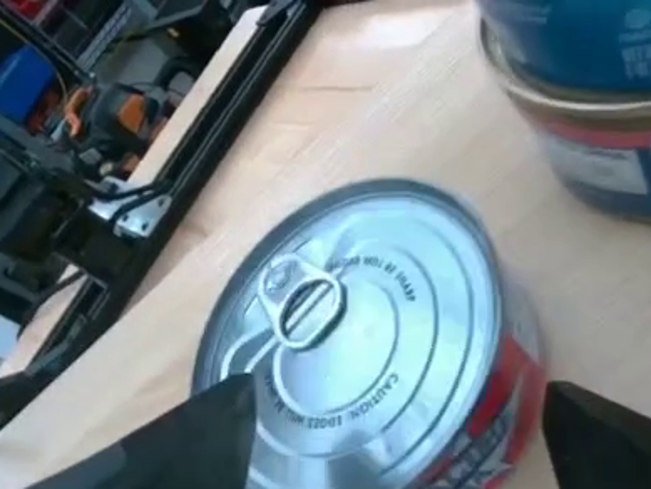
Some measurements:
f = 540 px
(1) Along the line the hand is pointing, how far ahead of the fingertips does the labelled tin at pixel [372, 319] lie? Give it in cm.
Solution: 1.0 cm
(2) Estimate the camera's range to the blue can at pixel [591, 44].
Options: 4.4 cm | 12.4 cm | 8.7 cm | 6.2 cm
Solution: 8.7 cm
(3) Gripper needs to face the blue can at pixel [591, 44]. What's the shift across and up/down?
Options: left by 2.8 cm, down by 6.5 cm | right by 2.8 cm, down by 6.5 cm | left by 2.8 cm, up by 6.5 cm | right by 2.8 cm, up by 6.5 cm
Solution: right by 2.8 cm, up by 6.5 cm
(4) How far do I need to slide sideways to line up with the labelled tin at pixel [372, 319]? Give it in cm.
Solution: left by 0.7 cm
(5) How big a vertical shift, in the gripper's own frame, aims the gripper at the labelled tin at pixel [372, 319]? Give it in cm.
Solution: up by 1.3 cm
